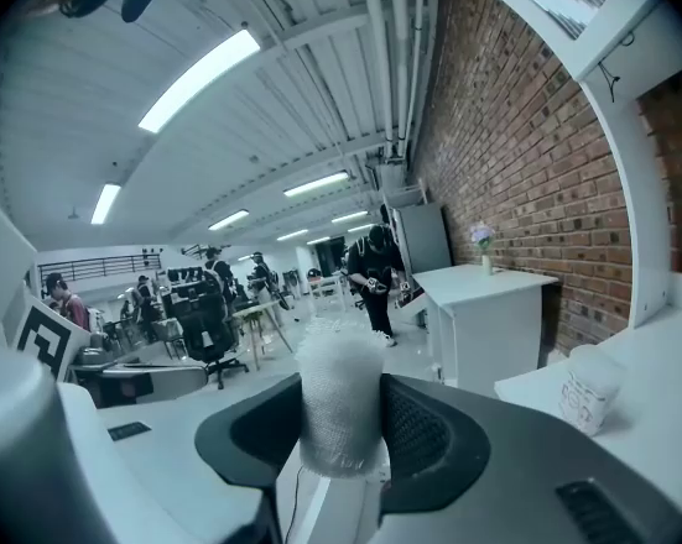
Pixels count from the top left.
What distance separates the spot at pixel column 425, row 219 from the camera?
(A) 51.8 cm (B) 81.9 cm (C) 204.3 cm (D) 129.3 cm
(C) 204.3 cm
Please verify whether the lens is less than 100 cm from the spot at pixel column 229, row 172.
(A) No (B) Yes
(A) No
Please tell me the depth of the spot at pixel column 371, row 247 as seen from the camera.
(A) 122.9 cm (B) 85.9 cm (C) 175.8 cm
(C) 175.8 cm
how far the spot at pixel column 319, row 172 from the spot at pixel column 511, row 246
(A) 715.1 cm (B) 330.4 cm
(B) 330.4 cm
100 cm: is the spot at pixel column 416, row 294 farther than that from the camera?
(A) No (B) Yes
(B) Yes
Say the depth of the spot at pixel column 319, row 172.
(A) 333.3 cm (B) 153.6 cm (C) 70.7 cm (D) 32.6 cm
(A) 333.3 cm
